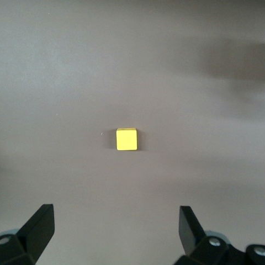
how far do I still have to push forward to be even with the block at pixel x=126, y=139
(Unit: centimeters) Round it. 37 centimetres
